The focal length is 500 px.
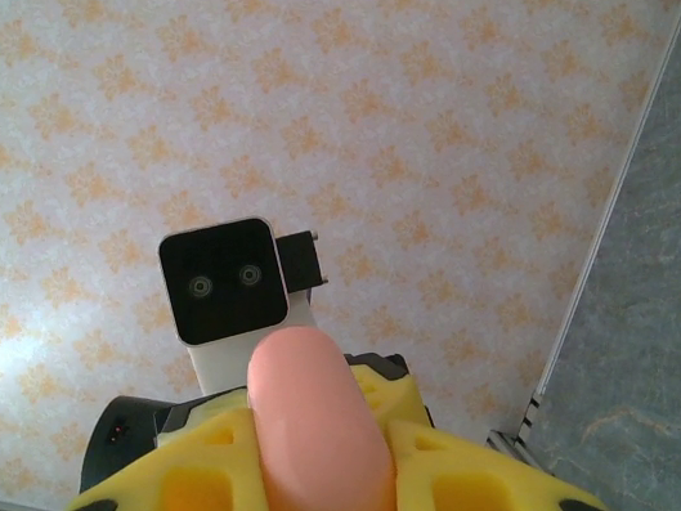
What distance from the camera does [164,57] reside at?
0.635m

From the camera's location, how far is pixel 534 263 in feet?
2.412

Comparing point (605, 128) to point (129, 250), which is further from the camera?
point (605, 128)

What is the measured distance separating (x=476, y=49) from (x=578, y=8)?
0.153 m

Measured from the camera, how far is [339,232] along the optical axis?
69.6cm

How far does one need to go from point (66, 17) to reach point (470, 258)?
24.25 inches

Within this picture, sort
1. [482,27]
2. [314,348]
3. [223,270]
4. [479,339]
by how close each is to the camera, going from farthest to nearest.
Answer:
[479,339], [482,27], [223,270], [314,348]

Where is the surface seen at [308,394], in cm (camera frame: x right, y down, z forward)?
(-0.5, 2.2, 7.9)

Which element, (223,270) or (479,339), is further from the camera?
(479,339)

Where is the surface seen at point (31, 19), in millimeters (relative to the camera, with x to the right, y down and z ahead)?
(-382, -292, 613)

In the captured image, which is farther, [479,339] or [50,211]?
[479,339]

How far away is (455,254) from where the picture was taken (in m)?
0.720

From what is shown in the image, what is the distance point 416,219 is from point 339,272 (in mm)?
131

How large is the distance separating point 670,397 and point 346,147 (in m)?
0.461

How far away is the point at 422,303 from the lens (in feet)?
2.382

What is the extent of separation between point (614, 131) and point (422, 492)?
0.782 meters

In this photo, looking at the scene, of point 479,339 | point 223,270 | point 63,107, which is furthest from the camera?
point 479,339

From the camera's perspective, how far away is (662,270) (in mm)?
531

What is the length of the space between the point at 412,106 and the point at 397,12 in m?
0.122

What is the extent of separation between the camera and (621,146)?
0.721 m

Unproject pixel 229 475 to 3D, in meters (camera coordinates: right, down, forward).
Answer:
(-0.016, 0.031, 0.071)

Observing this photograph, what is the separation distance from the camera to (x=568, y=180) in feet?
2.366

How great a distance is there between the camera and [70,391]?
68.9cm
